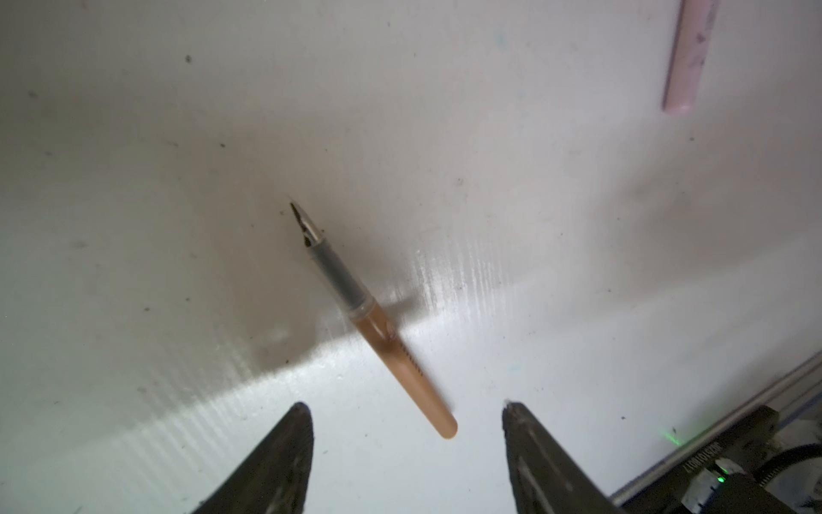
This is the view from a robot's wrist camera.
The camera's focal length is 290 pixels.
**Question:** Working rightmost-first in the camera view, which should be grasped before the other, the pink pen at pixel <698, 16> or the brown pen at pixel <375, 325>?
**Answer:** The pink pen.

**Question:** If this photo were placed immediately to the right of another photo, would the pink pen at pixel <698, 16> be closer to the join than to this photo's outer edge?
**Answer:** No.

